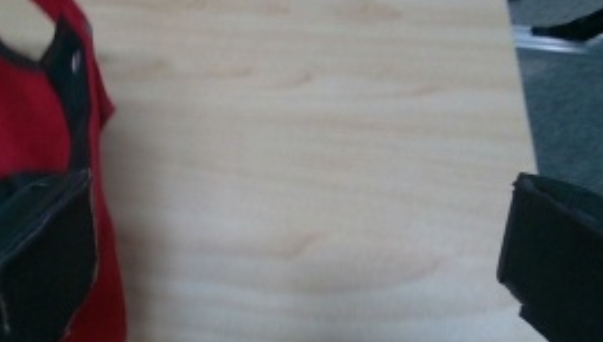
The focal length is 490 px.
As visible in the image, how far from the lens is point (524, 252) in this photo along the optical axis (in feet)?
0.299

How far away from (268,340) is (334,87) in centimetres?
13.8

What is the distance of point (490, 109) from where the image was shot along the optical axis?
25.5 centimetres

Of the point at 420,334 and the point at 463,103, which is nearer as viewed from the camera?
the point at 420,334

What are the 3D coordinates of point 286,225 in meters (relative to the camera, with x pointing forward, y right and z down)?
(0.210, -0.007, 0.023)

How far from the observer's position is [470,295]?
19.4cm

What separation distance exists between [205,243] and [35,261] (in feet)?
0.449

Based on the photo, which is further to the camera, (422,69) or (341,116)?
(422,69)

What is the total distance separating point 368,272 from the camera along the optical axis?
198mm

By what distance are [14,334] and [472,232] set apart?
7.25 inches

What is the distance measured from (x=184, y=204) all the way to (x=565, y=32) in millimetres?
1253

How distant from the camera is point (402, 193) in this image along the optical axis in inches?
8.74

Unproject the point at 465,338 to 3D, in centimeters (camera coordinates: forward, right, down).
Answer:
(18.4, 5.8, 6.0)

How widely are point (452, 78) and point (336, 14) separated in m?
0.081

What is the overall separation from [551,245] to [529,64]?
1232 millimetres

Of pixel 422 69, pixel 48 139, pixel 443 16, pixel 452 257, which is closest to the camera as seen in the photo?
pixel 48 139

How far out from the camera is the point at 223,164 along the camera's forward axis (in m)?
0.229

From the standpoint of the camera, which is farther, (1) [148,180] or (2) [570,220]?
(1) [148,180]

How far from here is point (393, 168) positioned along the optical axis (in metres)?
0.230

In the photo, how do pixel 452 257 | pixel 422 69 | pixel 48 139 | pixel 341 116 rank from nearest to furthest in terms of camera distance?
pixel 48 139
pixel 452 257
pixel 341 116
pixel 422 69

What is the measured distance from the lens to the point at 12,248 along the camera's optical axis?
62 mm

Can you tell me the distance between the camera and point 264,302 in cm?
18.9

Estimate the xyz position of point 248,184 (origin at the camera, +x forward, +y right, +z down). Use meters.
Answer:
(0.223, -0.025, 0.006)
